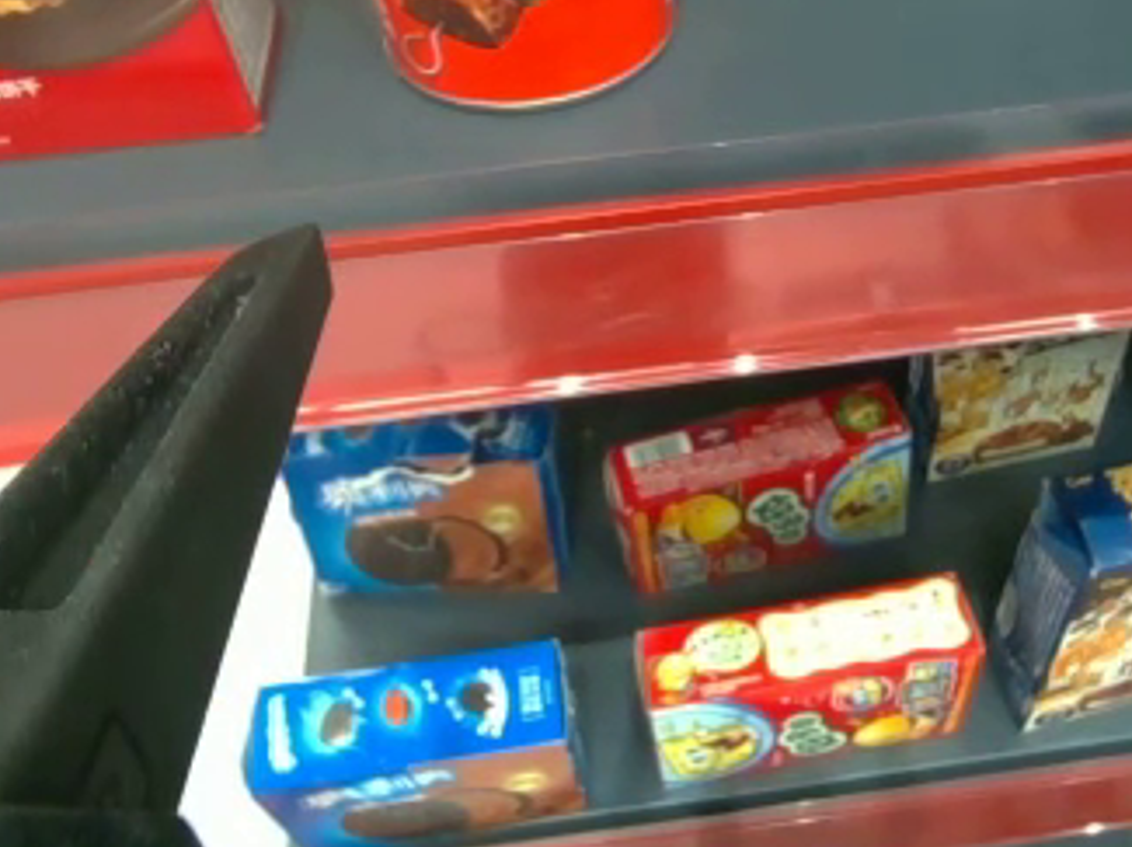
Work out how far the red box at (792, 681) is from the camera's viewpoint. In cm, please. approx. 45.6 centimeters
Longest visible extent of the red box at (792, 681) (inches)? approx. 5.4 inches
